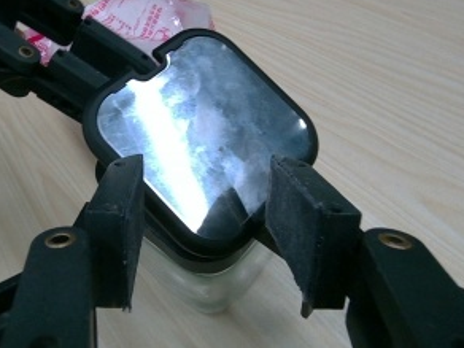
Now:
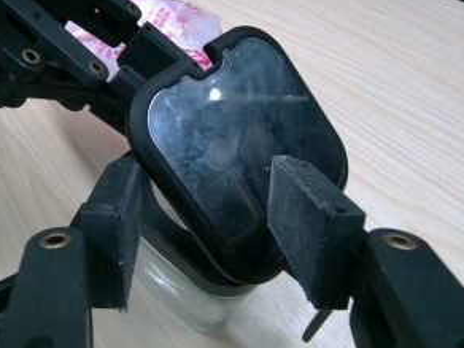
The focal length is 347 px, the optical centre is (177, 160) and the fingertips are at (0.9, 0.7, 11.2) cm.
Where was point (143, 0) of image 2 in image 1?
out of view
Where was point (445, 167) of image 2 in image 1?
out of view
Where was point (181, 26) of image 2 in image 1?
[175, 19]
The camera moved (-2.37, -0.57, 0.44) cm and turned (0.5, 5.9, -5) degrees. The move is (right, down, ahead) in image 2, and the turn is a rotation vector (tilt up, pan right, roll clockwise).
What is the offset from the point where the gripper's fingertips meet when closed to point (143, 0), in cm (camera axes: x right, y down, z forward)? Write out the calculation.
Match in image 1: out of view, so can't triangulate
Depth ≈ 28.5 cm
Right of the camera = (x - centre x) × depth / focal length = (143 - 177) × 28.5 / 347 = -2.8 cm
Down from the camera = (y - centre y) × depth / focal length = (0 - 160) × 28.5 / 347 = -13.1 cm
Offset = (right, down, depth) - fingertips = (-2.8, -13.1, 28.5) - (0.9, 0.7, 11.2) = (-3.7, -13.8, 17.3) cm
Between the fingers? no
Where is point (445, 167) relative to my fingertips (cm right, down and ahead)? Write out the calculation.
Match in image 1: out of view, so can't triangulate
Depth ≈ 25.9 cm
Right of the camera ≈ 20.3 cm
Down from the camera ≈ 0.6 cm
Offset = (right, down, depth) - fingertips = (20.3, 0.6, 25.9) - (0.9, 0.7, 11.2) = (19.4, -0.1, 14.7) cm
Between the fingers? no
